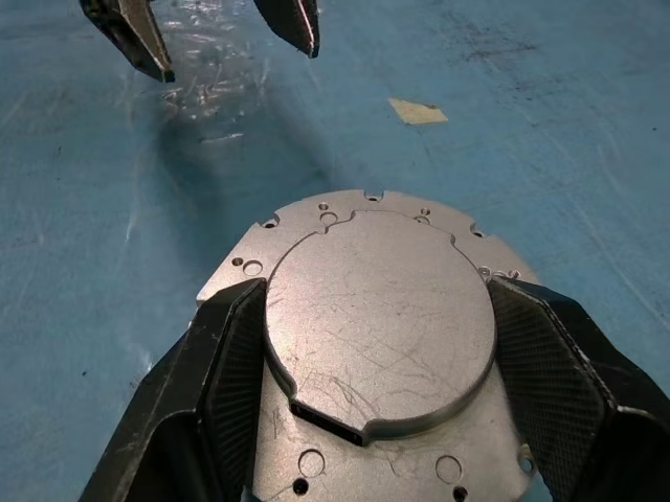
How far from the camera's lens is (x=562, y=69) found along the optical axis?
0.257m

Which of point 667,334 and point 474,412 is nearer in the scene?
point 474,412

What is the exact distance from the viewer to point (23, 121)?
0.701ft

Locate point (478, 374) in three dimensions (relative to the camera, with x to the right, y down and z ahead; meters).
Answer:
(0.031, 0.026, 0.085)

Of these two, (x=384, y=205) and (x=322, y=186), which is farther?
(x=322, y=186)

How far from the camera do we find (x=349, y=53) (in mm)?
266

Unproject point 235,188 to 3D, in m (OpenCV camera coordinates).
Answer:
(-0.042, -0.028, 0.184)

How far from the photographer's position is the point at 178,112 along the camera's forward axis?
0.221 metres

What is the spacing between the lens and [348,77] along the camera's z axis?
0.247 metres

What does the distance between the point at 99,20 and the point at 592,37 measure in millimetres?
311

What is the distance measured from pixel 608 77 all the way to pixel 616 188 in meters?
0.108

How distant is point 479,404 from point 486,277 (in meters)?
0.034

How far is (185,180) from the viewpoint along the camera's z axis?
18.7 cm

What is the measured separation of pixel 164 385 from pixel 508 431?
0.067 meters

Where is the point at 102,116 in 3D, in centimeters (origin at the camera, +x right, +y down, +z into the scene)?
(-12.0, -7.2, 21.7)

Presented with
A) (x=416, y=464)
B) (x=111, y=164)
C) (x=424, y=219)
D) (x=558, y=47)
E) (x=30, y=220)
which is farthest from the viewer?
(x=558, y=47)

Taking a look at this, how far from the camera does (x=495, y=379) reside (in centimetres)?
9.0

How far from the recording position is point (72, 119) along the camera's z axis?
0.705 ft

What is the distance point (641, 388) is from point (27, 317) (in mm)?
170

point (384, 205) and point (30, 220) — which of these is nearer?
point (384, 205)

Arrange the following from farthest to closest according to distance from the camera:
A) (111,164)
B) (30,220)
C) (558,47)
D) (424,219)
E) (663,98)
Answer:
(558,47) → (663,98) → (111,164) → (30,220) → (424,219)

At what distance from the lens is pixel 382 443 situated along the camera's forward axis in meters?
0.080

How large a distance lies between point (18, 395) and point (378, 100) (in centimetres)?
20.7
